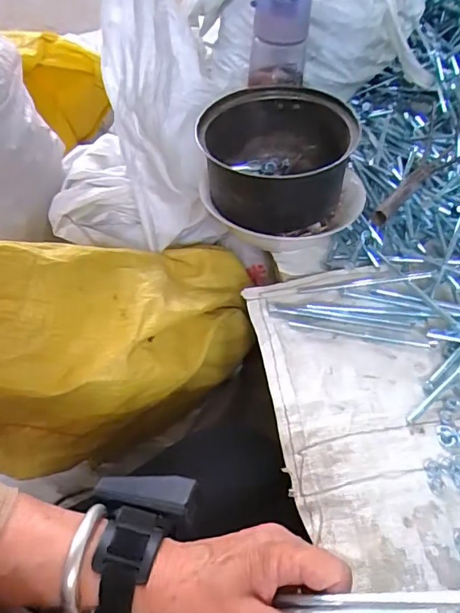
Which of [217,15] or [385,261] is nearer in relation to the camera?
[385,261]

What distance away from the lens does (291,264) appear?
60.2 centimetres

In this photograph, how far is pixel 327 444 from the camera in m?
0.403

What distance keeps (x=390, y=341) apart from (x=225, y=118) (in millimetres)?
331

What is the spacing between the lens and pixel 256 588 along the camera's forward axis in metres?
0.272

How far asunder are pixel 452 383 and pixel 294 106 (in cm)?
37.5

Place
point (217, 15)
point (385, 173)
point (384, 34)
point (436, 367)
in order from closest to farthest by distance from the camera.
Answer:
point (436, 367) < point (385, 173) < point (384, 34) < point (217, 15)

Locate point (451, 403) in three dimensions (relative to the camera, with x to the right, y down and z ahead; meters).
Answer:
(0.205, 0.090, 0.451)

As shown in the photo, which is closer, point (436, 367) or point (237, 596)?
point (237, 596)

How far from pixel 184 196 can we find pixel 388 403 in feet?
1.181

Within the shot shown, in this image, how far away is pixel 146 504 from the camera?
13.07 inches

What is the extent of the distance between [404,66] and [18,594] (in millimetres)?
962

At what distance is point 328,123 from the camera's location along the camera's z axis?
61.6 centimetres

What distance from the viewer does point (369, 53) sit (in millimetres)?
750

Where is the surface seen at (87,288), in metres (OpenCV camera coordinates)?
(-0.144, -0.018, 0.489)

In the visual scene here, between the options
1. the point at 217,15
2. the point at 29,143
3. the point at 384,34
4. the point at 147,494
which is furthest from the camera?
the point at 217,15

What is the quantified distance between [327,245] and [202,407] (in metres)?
0.263

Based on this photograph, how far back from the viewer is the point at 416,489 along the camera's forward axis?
15.36 inches

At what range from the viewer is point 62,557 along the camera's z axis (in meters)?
0.284

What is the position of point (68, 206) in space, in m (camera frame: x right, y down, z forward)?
(-0.196, -0.122, 0.589)

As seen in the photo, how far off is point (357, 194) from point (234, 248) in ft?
0.638

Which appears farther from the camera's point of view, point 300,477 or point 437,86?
point 437,86

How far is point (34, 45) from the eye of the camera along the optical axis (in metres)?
0.795
